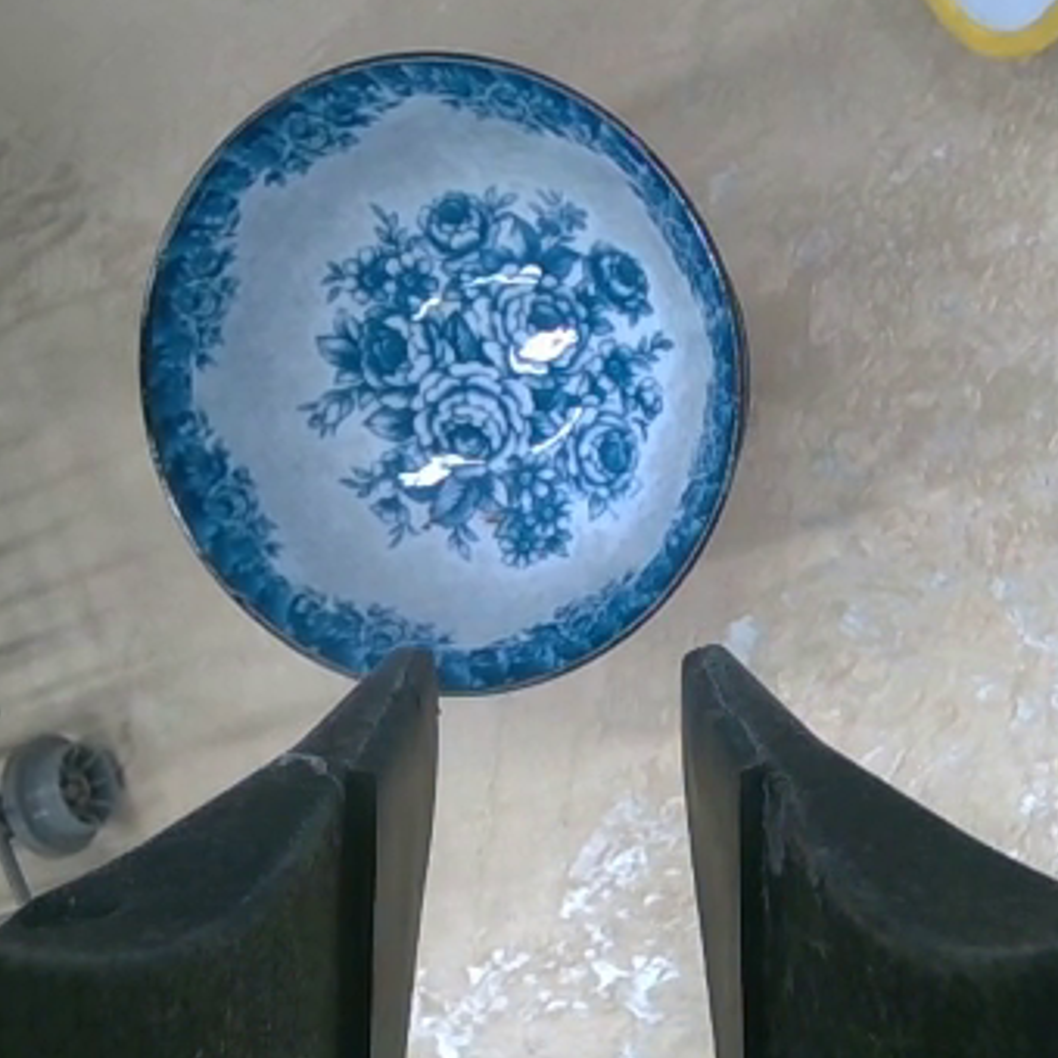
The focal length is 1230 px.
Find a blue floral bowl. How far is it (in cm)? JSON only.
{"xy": [443, 334], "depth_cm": 26.9}
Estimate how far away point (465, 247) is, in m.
0.261
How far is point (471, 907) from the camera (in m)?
0.352
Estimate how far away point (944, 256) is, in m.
0.301
